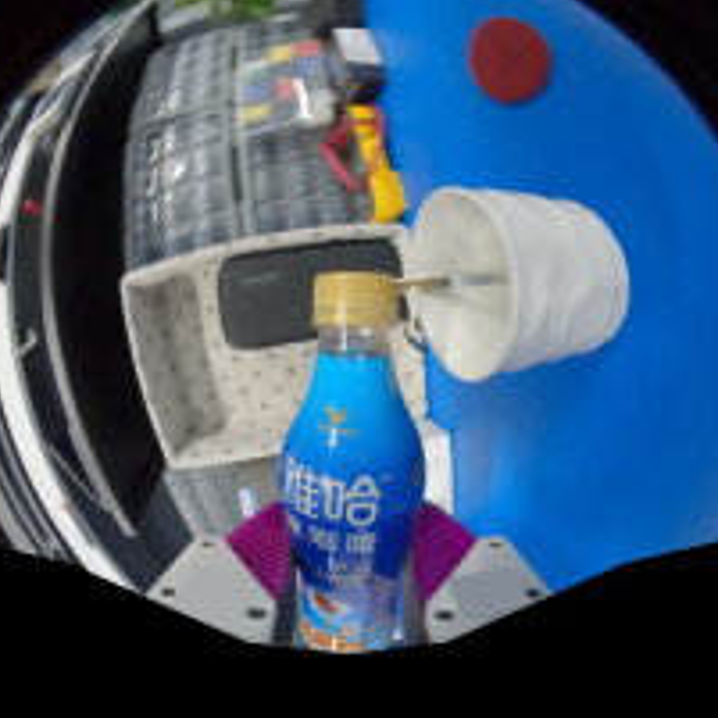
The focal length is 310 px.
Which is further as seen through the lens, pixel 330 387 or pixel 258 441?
pixel 258 441

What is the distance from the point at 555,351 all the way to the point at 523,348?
0.024 m

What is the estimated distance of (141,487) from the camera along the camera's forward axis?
0.366 metres

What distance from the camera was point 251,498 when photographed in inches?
16.13

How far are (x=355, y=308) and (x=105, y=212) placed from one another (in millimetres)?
563

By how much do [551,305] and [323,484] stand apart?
9.6 cm

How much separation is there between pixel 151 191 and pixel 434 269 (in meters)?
0.449

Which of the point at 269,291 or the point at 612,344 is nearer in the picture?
the point at 612,344

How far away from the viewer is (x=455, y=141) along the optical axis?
22.1 centimetres

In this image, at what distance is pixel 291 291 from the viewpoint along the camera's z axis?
334mm

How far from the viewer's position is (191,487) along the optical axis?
0.607 metres

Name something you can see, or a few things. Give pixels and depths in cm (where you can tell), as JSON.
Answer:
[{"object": "red round disc", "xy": [512, 55]}, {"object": "dark wire rack", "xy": [216, 133]}, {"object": "drink bottle", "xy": [348, 473], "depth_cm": 8.3}, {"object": "pale grey tray", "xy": [226, 348]}, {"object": "white paper cup", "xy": [519, 280], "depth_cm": 8.8}, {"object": "worktop", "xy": [609, 473]}]

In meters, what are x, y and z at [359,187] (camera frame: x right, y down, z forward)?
(0.002, -0.224, 0.364)

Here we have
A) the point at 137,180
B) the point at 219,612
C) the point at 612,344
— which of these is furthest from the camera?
the point at 137,180

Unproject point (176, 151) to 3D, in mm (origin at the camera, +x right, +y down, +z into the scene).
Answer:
(-277, -326, 335)

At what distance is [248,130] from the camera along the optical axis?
331mm

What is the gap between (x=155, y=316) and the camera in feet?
1.129

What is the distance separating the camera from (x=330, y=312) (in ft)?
0.296
